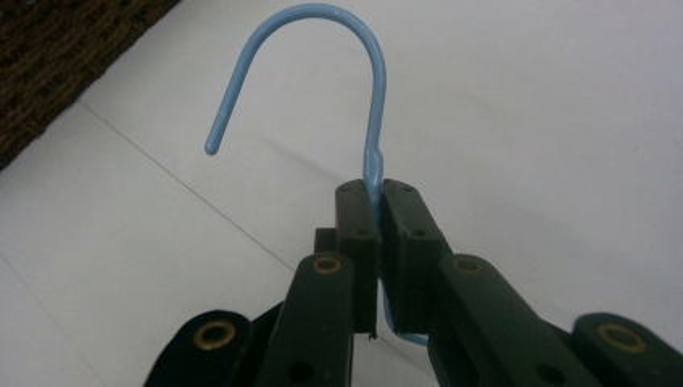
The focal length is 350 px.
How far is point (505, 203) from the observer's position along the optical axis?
0.522 ft

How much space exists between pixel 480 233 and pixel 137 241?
172 millimetres

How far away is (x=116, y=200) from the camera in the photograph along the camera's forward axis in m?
0.20

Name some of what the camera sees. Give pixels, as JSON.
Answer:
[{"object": "curved hook", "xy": [321, 12]}]

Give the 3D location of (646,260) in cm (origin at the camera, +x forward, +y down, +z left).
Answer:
(14.0, 2.7, -12.4)

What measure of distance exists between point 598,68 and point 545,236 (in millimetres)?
97

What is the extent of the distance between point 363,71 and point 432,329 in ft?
0.53

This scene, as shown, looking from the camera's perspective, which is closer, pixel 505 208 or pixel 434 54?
pixel 505 208

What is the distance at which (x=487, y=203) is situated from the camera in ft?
0.53

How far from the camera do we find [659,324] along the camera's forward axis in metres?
0.13

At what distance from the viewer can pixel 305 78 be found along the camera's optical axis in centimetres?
20.7

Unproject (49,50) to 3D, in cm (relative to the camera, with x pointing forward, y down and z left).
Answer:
(20.8, -8.6, 17.4)

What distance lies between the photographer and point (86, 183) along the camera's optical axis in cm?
20.4

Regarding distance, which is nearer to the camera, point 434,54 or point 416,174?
point 416,174

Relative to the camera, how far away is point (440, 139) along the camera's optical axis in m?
0.18

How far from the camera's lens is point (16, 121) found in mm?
209

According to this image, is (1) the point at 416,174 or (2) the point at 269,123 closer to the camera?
(1) the point at 416,174
